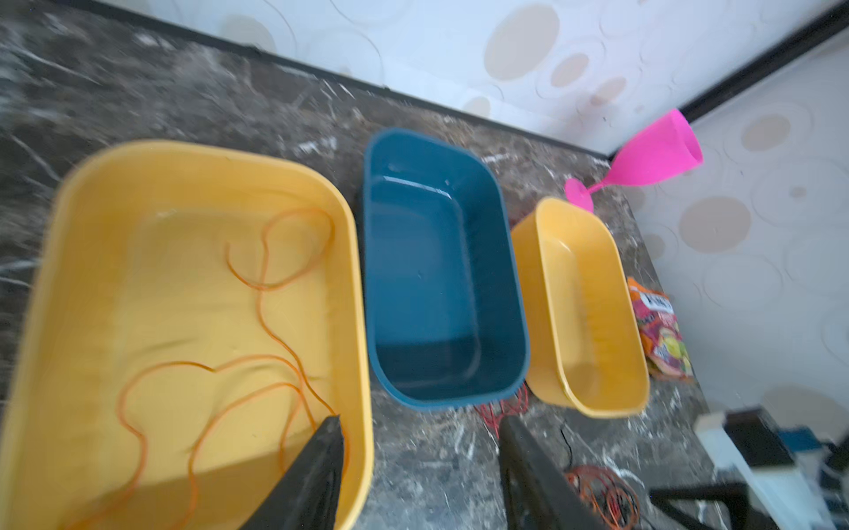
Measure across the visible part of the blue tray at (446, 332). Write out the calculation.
Actual size ≈ 24.2 cm
Opposite edges: (427, 137), (454, 406)
Size in pixels = √((454 − 427)² + (406 − 137)²) = 270 px
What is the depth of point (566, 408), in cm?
37.3
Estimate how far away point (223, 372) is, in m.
0.219
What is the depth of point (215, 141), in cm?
27.3
